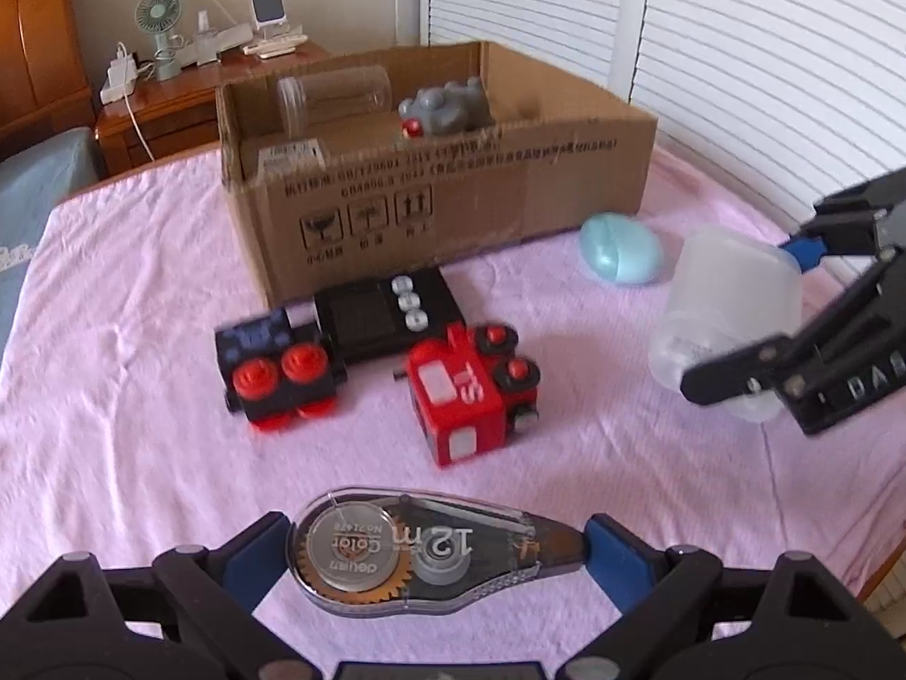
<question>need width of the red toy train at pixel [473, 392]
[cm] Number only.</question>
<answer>5.1</answer>
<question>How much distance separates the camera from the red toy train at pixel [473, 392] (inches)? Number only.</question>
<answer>7.8</answer>
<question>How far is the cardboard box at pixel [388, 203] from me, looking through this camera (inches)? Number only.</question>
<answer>9.7</answer>
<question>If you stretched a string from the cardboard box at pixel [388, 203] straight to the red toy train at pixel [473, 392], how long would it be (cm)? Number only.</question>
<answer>11.3</answer>
